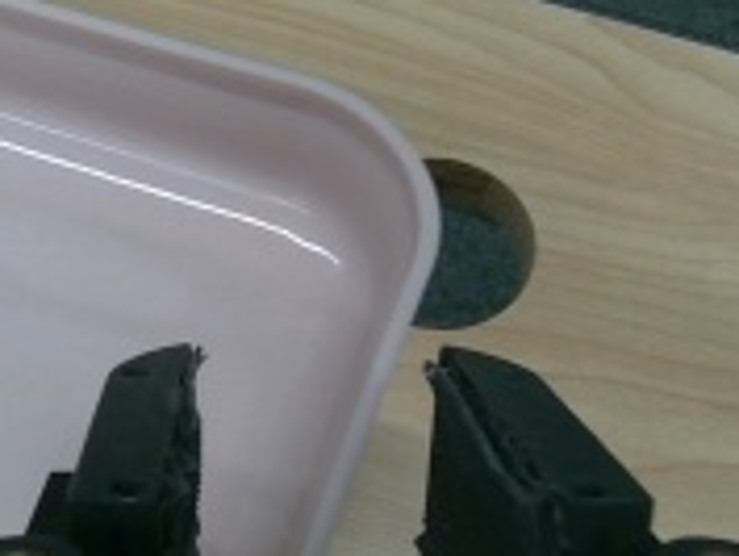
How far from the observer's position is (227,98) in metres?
0.143

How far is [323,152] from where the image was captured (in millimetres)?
144

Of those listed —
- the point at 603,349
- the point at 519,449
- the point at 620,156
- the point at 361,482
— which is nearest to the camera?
the point at 519,449

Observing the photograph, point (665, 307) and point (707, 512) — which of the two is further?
point (665, 307)

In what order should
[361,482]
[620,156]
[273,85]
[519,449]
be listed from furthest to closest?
1. [620,156]
2. [361,482]
3. [273,85]
4. [519,449]

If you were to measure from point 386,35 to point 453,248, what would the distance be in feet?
0.222

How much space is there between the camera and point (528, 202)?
250 millimetres

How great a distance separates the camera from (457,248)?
0.818 ft

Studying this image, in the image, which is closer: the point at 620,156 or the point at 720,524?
the point at 720,524

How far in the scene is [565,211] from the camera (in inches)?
9.82

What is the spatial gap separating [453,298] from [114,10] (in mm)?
131

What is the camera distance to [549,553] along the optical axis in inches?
2.96

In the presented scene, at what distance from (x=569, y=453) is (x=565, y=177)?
0.180 meters

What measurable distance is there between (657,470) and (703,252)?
0.197ft

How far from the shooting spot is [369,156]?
13.7 centimetres

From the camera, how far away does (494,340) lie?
0.232m

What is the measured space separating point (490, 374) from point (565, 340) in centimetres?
13.8

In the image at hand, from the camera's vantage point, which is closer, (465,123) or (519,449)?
(519,449)

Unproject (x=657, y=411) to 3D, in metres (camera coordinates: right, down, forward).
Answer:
(0.068, 0.032, 0.227)

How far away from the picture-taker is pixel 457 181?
25.9 centimetres

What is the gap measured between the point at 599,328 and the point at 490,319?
0.026m

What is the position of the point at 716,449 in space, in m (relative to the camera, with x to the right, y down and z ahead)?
(0.080, 0.041, 0.224)

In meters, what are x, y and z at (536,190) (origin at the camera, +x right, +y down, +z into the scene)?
(0.043, -0.023, 0.252)
